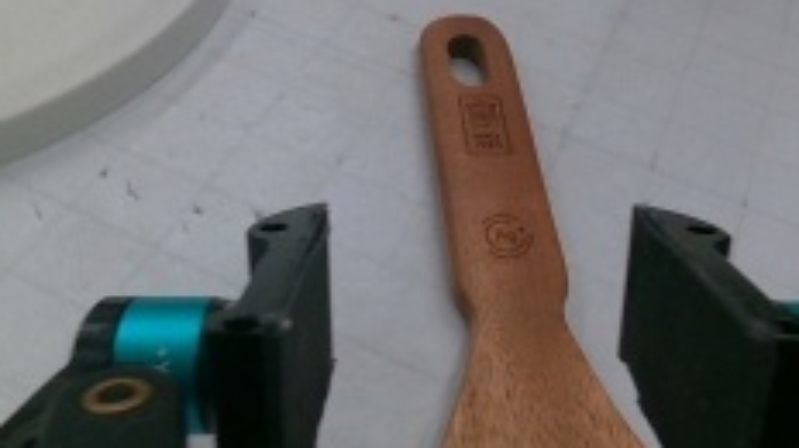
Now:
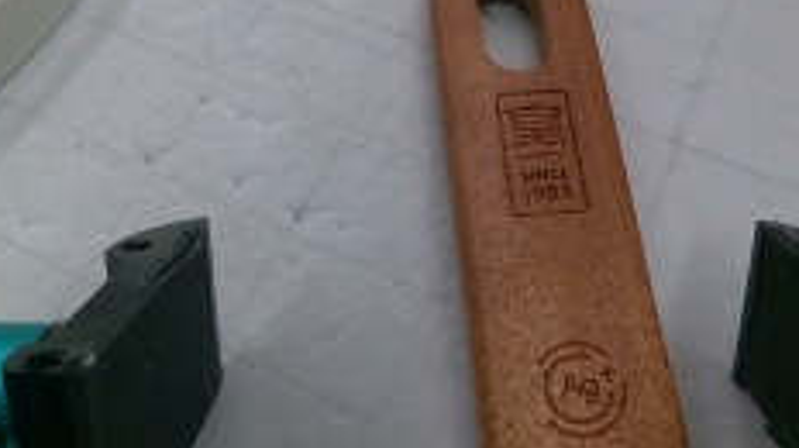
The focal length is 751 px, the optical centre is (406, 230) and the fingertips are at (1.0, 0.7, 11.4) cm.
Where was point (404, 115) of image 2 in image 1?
[403, 113]
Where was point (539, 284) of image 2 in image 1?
[483, 186]
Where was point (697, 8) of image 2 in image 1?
[578, 68]
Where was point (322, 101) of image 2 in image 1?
[352, 102]
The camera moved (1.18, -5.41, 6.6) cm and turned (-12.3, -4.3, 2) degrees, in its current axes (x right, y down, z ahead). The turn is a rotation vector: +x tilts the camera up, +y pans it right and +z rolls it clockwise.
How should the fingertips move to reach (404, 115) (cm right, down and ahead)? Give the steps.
Same point in image 1: (403, 113)
Lens distortion: small
With the camera's turn undone = (403, 113) rotated by (12.3, 4.3, -2) degrees = (454, -62)
Disparity in y = -62 - 115 = -177 px
Pixels from centre = -62 - 230 = -292 px
Depth = (focal length * move down - pixels from centre * move ahead) / disparity = (751 * (-5.41) - (-292) * 6.6) / (-177) = (-4062.91 - (-1927.2)) / (-177) = -2135.71 / (-177) = 12.1 cm
Right of the camera = (x - centre x) * depth / focal length = (404 - 406) * 12.1 / 751 = 0.0 cm
Down from the camera = (y - centre y) * depth / focal length = (115 - 230) * 12.1 / 751 = -1.9 cm
Offset = (right, down, depth) - fingertips = (0.0, -1.9, 12.1) - (1.0, 0.7, 11.4) = (-1.0, -2.6, 0.7) cm
Between the fingers? no
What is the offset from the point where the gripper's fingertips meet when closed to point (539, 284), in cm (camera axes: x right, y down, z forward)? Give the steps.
Same point in image 1: (483, 186)
Lens distortion: small
With the camera's turn undone = (483, 186) rotated by (12.3, 4.3, -2) degrees = (540, 14)
Disparity in y = 14 - 284 = -270 px
Pixels from centre = 14 - 230 = -216 px
Depth = (focal length * move down - pixels from centre * move ahead) / disparity = (751 * (-5.41) - (-216) * 6.6) / (-270) = (-4062.91 - (-1425.6)) / (-270) = -2637.31 / (-270) = 9.8 cm
Right of the camera = (x - centre x) * depth / focal length = (539 - 406) * 9.8 / 751 = 1.7 cm
Down from the camera = (y - centre y) * depth / focal length = (284 - 230) * 9.8 / 751 = 0.7 cm
Offset = (right, down, depth) - fingertips = (1.7, 0.7, 9.8) - (1.0, 0.7, 11.4) = (0.7, 0.0, -1.6) cm
Between the fingers? yes
